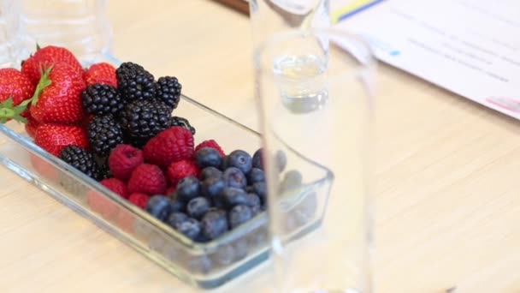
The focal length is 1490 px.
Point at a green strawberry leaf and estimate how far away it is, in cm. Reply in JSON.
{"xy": [41, 86], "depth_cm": 81.3}
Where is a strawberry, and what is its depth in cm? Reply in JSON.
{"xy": [48, 61], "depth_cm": 83.7}
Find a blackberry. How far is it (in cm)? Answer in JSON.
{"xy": [144, 119], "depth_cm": 78.6}
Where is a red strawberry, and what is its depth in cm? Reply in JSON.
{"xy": [58, 96], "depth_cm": 80.3}
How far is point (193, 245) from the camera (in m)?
0.71
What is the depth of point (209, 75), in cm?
90.9
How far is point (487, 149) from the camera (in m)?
0.82
